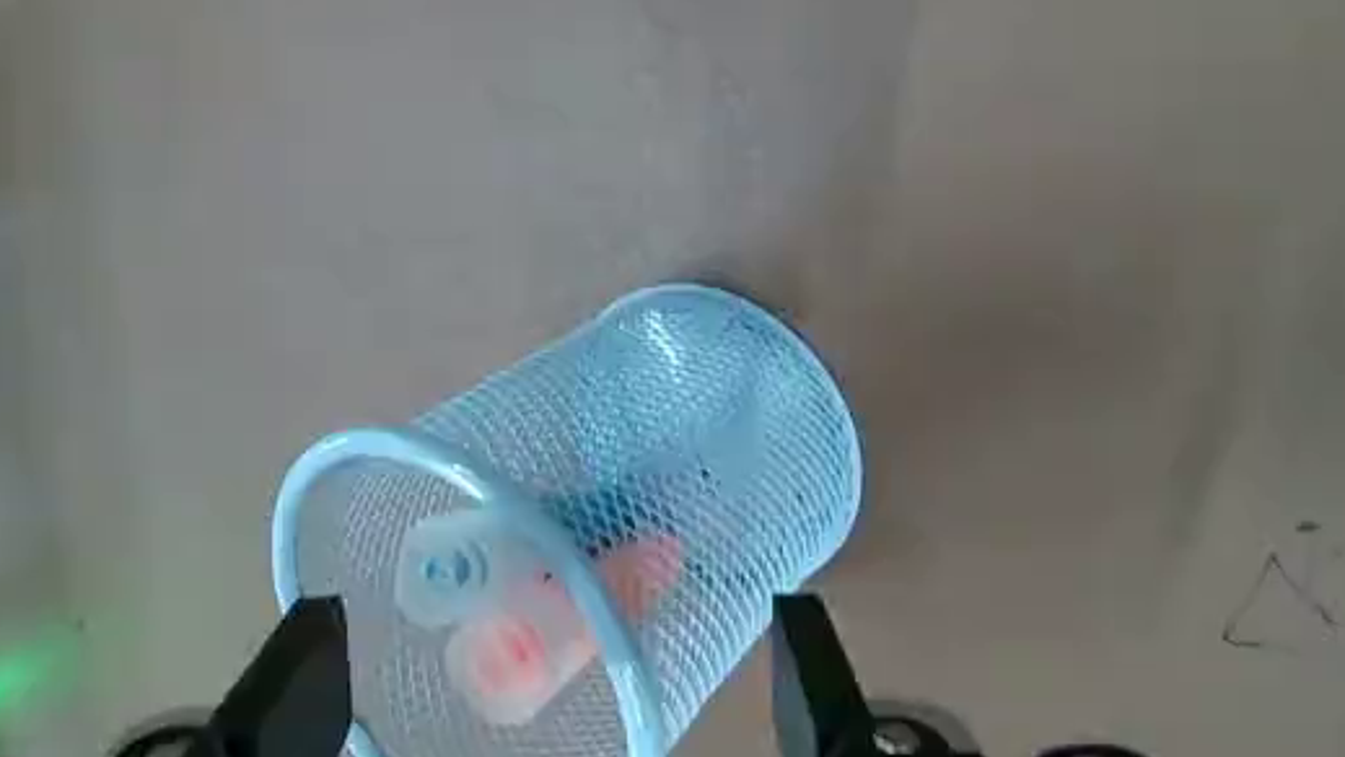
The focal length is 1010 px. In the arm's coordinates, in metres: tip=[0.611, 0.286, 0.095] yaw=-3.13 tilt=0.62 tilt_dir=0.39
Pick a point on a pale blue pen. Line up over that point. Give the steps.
Pale blue pen: at (449, 574)
Going straight down, the gripper lands at: (565, 623)
Gap right in the image: about -0.013 m
Gap up in the image: about 0.010 m
Image right, in the arm's axes = (cos(yaw), sin(yaw)) = (cos(-3.13), sin(-3.13)) = (-1.000, -0.012)
Image up, in the arm's axes = (-sin(yaw), cos(yaw)) = (0.012, -1.000)
Move = gap right * image right + gap up * image up = -0.013 * (-1.000, -0.012) + 0.010 * (0.012, -1.000) = (0.013, -0.010) m
Goal = tip + move = (0.611, 0.286) + (0.013, -0.010) = (0.624, 0.276) m
Distance to move = sqrt(0.013^2 + (-0.010)^2) = 0.016 m
Lined up before moving (within 0.02 m)? 0.016 < 0.02, so yes
